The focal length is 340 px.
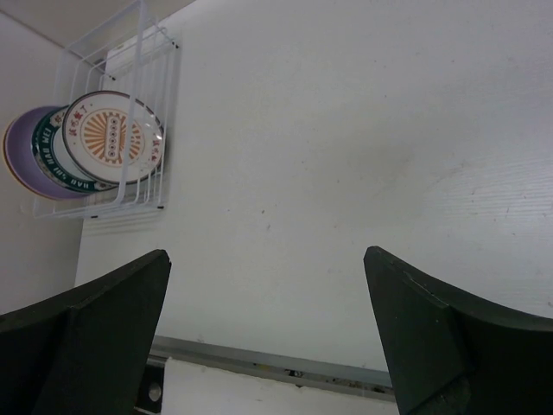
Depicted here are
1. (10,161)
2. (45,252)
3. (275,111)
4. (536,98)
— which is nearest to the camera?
(536,98)

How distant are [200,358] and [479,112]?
0.53 meters

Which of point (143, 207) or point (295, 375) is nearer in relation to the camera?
point (295, 375)

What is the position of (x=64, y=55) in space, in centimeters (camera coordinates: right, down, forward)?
(-56.8, -40.9, 89.6)

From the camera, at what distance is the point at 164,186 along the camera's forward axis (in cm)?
67.3

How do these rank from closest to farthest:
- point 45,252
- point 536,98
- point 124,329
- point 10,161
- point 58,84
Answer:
1. point 124,329
2. point 536,98
3. point 10,161
4. point 45,252
5. point 58,84

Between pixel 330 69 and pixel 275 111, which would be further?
pixel 275 111

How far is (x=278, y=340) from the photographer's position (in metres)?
0.48

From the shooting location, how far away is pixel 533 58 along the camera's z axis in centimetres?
37.2

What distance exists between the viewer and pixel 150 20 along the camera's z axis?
766 mm

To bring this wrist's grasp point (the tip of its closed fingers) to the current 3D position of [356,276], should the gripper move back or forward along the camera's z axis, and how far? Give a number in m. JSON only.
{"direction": "forward", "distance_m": 0.287}

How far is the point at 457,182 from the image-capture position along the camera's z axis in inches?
15.42

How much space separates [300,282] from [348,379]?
13.6 centimetres

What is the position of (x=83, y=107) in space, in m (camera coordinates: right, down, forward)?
(-0.344, -0.181, 0.598)

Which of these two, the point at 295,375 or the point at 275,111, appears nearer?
the point at 295,375

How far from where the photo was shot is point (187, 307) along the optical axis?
0.58 meters

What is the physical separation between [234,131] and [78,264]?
1.670ft

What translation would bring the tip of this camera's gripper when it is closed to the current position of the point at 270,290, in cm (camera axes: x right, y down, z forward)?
(-0.5, 9.9, 35.0)

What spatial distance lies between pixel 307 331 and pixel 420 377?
0.39 m

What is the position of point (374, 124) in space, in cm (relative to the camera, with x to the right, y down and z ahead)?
(13.0, -11.6, 45.9)

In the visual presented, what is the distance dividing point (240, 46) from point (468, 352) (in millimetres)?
659

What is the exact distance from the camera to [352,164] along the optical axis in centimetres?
46.5

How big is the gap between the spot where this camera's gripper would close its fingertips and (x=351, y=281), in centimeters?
31.4

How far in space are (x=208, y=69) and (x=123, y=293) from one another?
64.0cm

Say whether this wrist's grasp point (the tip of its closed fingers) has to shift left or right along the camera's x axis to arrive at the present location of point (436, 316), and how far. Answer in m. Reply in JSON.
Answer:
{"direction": "right", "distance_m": 0.043}

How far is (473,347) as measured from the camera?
0.216ft

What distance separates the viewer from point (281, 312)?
0.48 m
